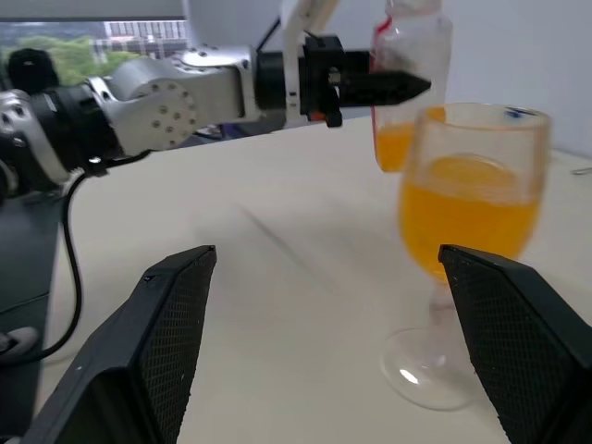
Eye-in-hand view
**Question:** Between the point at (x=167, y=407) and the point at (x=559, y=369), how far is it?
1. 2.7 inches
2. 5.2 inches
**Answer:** 1

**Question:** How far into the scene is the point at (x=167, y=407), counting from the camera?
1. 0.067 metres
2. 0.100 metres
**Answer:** 1

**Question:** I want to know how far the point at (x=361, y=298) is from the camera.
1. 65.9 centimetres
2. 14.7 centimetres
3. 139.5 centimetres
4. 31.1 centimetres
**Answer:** 4

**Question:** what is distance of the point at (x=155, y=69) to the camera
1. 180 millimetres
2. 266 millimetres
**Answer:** 2

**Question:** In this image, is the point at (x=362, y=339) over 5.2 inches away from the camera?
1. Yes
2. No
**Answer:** 1

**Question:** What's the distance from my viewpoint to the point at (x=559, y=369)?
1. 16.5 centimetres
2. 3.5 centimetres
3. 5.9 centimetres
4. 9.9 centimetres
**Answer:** 3

